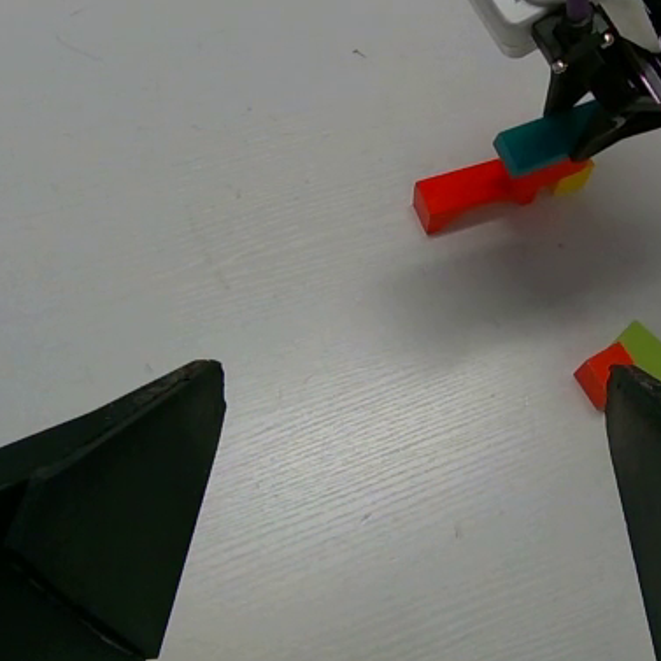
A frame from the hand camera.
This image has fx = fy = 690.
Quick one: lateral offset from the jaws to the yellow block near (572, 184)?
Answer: The left/right gap between the gripper fingers and the yellow block near (572, 184) measures 92 millimeters to the right.
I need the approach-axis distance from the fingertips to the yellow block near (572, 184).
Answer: Counting only the direction the gripper points, the yellow block near (572, 184) is ahead of the jaw tips by 261 millimeters.
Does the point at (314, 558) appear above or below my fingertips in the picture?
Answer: In the picture, the point at (314, 558) is below the fingertips.
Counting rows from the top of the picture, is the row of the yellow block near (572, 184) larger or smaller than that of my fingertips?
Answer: The row number is smaller for the yellow block near (572, 184).
